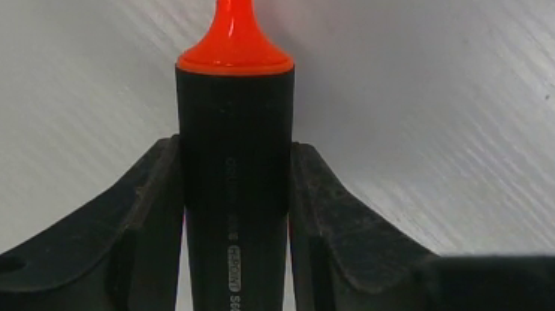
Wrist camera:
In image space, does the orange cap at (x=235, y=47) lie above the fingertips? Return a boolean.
true

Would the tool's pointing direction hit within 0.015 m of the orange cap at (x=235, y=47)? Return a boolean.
false

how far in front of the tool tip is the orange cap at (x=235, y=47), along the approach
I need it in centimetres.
0.8 cm

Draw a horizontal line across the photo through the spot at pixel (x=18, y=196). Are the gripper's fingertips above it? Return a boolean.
true

